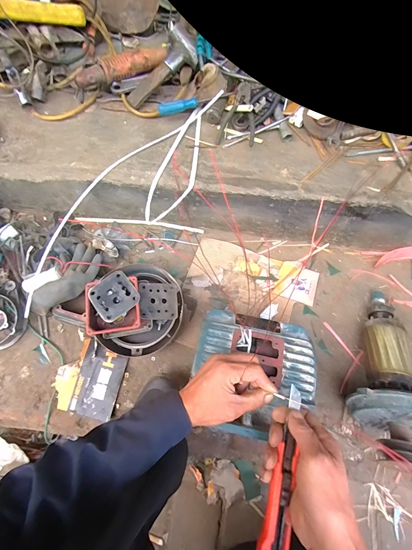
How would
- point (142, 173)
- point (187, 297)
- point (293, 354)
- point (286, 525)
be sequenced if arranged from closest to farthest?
point (286, 525)
point (293, 354)
point (142, 173)
point (187, 297)

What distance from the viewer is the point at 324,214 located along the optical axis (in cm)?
59.1

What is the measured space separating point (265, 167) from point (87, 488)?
60.8 centimetres

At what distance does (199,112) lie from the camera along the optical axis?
23.91 inches

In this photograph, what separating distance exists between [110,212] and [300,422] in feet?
2.076

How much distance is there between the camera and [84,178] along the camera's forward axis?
1.887ft

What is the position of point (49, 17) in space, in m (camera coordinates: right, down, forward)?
(-0.355, -0.583, 0.590)

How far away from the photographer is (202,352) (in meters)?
0.426

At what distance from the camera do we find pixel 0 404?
23.48 inches

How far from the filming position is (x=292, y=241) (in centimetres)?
69.8

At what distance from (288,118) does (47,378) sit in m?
0.816

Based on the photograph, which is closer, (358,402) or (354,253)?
(358,402)

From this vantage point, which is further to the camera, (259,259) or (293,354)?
(259,259)

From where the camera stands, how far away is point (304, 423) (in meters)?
0.315

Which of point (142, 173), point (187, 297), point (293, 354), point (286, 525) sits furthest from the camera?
point (187, 297)

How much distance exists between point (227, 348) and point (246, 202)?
1.068 ft

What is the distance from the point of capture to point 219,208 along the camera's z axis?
61.0cm

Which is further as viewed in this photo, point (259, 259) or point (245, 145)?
point (259, 259)

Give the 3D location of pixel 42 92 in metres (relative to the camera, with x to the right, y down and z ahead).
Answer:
(-0.392, -0.439, 0.626)

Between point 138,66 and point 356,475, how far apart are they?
996 millimetres

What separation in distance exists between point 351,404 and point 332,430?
0.364ft

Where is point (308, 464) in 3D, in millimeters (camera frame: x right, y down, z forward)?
(107, 197, 270)

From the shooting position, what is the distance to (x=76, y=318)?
1.936 feet
